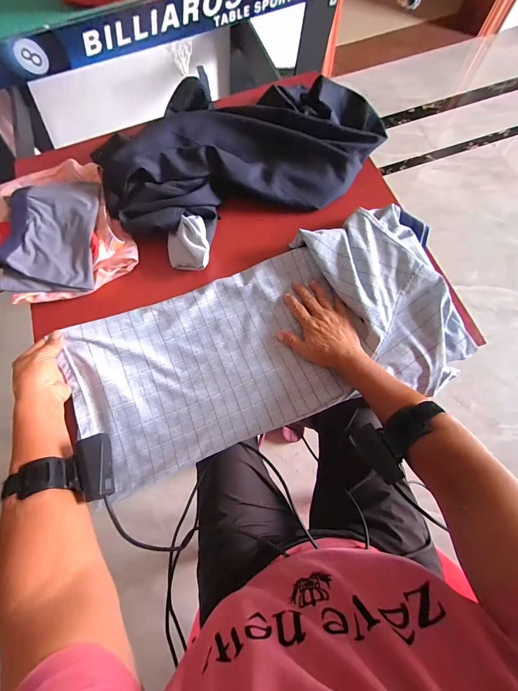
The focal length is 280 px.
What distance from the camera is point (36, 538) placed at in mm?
266

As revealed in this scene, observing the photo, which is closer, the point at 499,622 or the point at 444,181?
the point at 499,622

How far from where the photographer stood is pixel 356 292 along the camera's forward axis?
1.438 feet

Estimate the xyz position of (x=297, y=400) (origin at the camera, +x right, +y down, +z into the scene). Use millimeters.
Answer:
(59, 84, 429)

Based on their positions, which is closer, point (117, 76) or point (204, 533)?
point (204, 533)

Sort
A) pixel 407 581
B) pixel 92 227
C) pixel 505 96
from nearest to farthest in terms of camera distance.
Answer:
pixel 407 581 → pixel 92 227 → pixel 505 96

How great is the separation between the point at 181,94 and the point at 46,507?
0.716m

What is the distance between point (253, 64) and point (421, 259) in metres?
1.329

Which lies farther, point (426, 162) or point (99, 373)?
point (426, 162)

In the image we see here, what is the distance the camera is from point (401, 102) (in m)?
1.324

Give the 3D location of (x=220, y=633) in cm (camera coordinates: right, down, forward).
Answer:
(-3.4, 25.7, 25.2)

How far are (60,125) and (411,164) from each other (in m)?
1.552

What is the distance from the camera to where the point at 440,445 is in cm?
29.9

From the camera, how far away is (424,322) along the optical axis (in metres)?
0.449

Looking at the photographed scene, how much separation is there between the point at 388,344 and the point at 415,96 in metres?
1.555

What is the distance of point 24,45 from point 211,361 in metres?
0.718

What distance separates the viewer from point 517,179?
3.852 ft

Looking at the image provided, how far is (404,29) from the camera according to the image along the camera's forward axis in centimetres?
134.5

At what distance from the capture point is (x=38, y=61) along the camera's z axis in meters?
0.576

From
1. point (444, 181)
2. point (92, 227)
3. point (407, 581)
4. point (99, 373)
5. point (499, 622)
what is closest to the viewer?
point (499, 622)

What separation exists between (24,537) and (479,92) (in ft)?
7.297

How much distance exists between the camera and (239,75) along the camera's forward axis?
1259 mm

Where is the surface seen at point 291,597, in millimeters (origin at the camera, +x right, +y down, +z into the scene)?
(32, 249, 279)
